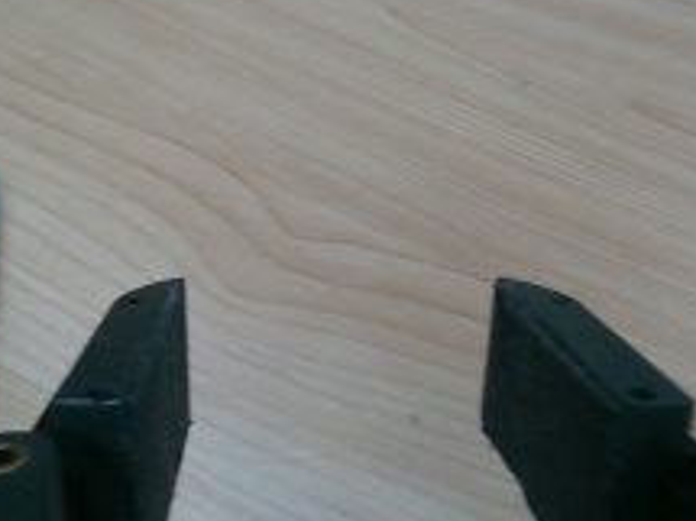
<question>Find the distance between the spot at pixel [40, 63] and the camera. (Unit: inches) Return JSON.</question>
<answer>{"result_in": 9.1}</answer>
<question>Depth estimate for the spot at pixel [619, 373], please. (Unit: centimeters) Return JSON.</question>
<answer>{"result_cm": 7.7}</answer>
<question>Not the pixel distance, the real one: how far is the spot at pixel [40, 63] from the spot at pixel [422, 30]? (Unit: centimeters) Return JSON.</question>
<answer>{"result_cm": 13.3}</answer>
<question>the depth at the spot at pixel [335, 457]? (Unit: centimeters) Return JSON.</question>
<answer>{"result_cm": 16.2}</answer>
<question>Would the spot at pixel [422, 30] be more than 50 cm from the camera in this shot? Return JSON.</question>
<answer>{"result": false}</answer>
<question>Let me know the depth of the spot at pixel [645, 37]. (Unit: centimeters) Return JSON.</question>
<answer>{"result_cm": 26.5}</answer>
